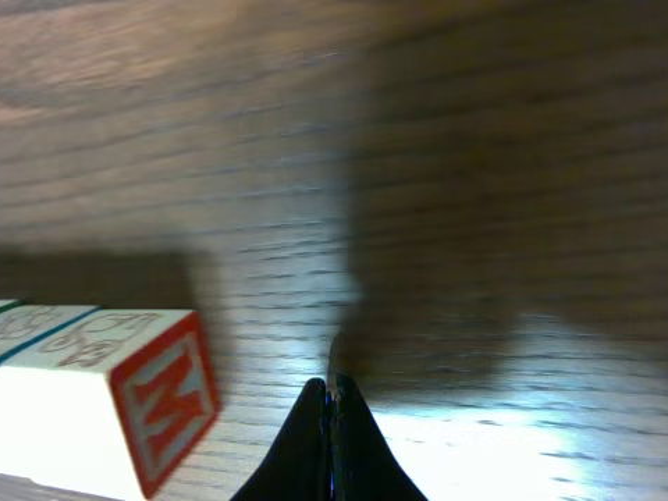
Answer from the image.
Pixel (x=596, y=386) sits eighty-three millimetres from the camera.
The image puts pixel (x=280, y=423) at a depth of one hundred eight millimetres.
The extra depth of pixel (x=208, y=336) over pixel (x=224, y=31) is twenty-three millimetres.
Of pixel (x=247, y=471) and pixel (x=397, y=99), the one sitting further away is pixel (x=247, y=471).
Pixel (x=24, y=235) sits one hundred sixteen millimetres from the camera.
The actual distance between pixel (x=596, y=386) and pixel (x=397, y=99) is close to sixty-three millimetres.
